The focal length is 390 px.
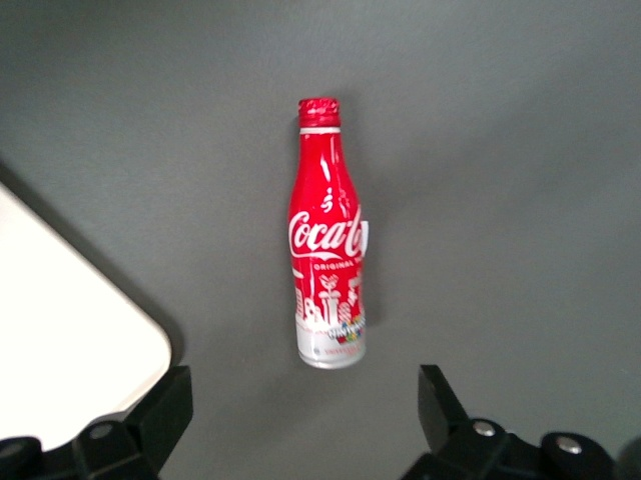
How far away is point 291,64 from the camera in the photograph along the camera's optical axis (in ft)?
0.878

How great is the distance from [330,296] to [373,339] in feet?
0.281

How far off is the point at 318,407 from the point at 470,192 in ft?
0.723

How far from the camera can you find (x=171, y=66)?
0.857ft

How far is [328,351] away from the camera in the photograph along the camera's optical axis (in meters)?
0.264

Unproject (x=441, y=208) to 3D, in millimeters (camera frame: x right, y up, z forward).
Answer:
(91, 25, 302)

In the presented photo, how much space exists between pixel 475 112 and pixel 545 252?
131mm

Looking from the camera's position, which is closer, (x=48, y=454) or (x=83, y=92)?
(x=48, y=454)

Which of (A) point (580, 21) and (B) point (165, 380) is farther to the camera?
(A) point (580, 21)

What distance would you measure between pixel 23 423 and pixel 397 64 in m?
0.404

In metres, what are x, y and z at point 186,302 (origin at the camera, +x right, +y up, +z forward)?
(-0.108, -0.048, 0.301)

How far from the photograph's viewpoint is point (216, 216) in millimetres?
288

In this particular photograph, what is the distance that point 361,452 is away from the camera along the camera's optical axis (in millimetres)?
348

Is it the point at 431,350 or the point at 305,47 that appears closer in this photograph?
the point at 305,47

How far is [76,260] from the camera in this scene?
0.927 feet

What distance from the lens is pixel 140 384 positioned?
1.012ft

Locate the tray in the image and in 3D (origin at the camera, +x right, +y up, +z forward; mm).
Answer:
[71, 319], at (-194, -60, 292)

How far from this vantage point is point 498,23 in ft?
0.893
